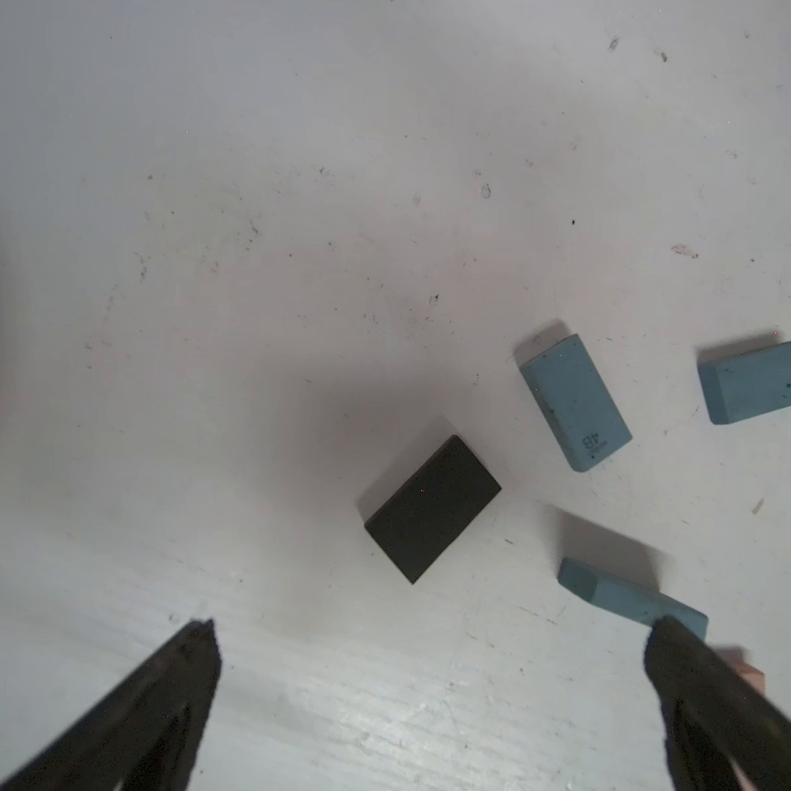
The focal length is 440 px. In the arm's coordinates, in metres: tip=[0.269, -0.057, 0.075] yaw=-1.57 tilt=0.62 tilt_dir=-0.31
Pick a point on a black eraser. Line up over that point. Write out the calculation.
Black eraser: at (444, 496)
Where the gripper would land: (391, 565)
Error right in the image ≈ 0.019 m
Error up in the image ≈ 0.021 m
Image right, in the arm's axes = (cos(yaw), sin(yaw)) = (cos(-1.57), sin(-1.57)) = (0.001, -1.000)
Image up, in the arm's axes = (-sin(yaw), cos(yaw)) = (1.000, 0.001)
Move = error right × image right + error up × image up = 0.019 × (0.001, -1.000) + 0.021 × (1.000, 0.001) = (0.021, -0.019) m
Goal = tip + move = (0.269, -0.057) + (0.021, -0.019) = (0.290, -0.076) m
Distance to move = √(0.021² + (-0.019)²) = 0.028 m
Lined up before the move (within 0.02 m)? 0.028 ≥ 0.02, so no
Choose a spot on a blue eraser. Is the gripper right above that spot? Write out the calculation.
Blue eraser: at (576, 405)
Where the gripper would land: (391, 565)
Error right in the image ≈ 0.070 m
Error up in the image ≈ 0.052 m
Image right, in the arm's axes = (cos(yaw), sin(yaw)) = (cos(-1.57), sin(-1.57)) = (0.001, -1.000)
Image up, in the arm's axes = (-sin(yaw), cos(yaw)) = (1.000, 0.001)
Move = error right × image right + error up × image up = 0.070 × (0.001, -1.000) + 0.052 × (1.000, 0.001) = (0.052, -0.070) m
Goal = tip + move = (0.269, -0.057) + (0.052, -0.070) = (0.321, -0.127) m
Distance to move = √(0.052² + (-0.070)²) = 0.087 m
Lined up (within 0.02 m)? 0.087 ≥ 0.02, so no
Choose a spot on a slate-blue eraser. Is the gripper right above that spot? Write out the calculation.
Slate-blue eraser: at (629, 600)
Where the gripper would land: (391, 565)
Error right in the image ≈ 0.078 m
Error up in the image ≈ -0.010 m
Image right, in the arm's axes = (cos(yaw), sin(yaw)) = (cos(-1.57), sin(-1.57)) = (0.001, -1.000)
Image up, in the arm's axes = (-sin(yaw), cos(yaw)) = (1.000, 0.001)
Move = error right × image right + error up × image up = 0.078 × (0.001, -1.000) + (-0.010) × (1.000, 0.001) = (-0.010, -0.078) m
Goal = tip + move = (0.269, -0.057) + (-0.010, -0.078) = (0.259, -0.135) m
Distance to move = √((-0.010)² + (-0.078)²) = 0.079 m
Lined up (within 0.02 m)? 0.079 ≥ 0.02, so no
